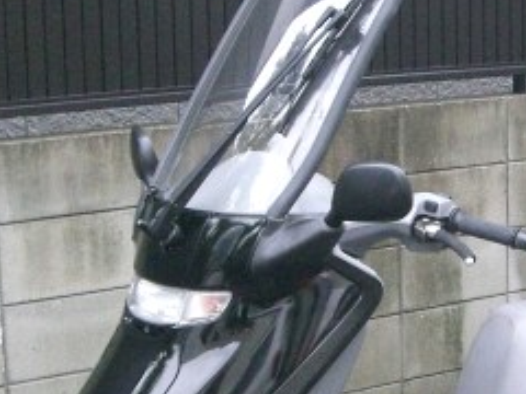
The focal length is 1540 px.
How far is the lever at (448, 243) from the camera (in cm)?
239.1
